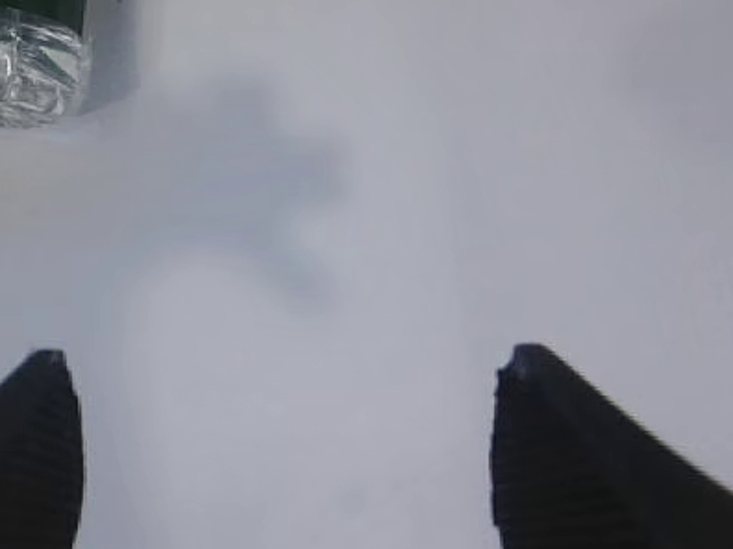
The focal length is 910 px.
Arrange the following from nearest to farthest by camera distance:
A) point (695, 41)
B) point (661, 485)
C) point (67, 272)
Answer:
point (661, 485) → point (67, 272) → point (695, 41)

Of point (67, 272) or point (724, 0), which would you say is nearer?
point (67, 272)

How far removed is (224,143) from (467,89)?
0.313 ft

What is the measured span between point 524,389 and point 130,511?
253 mm

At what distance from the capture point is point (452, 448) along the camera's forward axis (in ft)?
1.127

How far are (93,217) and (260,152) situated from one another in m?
0.066

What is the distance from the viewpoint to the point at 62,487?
0.108 m

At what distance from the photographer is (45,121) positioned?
0.312 metres

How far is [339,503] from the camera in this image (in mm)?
338

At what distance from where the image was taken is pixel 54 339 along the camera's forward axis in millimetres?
326

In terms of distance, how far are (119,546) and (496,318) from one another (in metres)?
0.158

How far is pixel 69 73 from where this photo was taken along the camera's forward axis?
299 millimetres

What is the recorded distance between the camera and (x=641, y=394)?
0.353 m

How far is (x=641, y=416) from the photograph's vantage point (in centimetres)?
35.3

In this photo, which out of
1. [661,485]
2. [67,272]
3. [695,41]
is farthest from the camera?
[695,41]

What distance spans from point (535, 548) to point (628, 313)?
0.257 m

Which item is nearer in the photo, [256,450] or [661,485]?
[661,485]

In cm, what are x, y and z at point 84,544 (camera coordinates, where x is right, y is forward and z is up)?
(-10.0, 32.6, -9.5)

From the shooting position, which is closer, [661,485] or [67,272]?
[661,485]

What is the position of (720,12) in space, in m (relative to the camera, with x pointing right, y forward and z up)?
(0.138, 0.361, 0.103)

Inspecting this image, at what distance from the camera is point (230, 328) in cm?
33.5

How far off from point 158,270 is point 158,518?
0.088 metres

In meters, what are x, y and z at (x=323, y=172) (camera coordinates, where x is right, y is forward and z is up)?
(-0.016, 0.340, 0.038)
